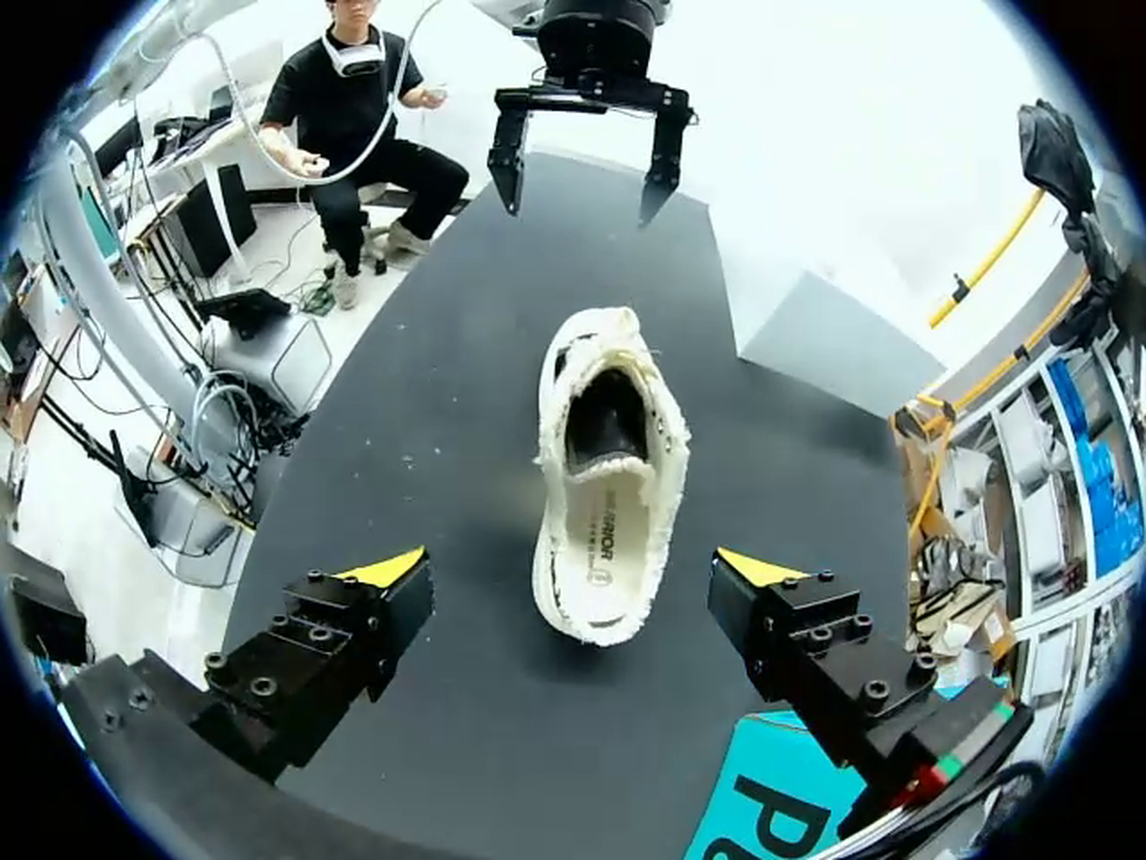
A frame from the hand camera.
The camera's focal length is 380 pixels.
the insole located at (606, 524) est. width (cm)	5
line length the shoe located at (615, 434) to the insole located at (606, 524) (cm)	6
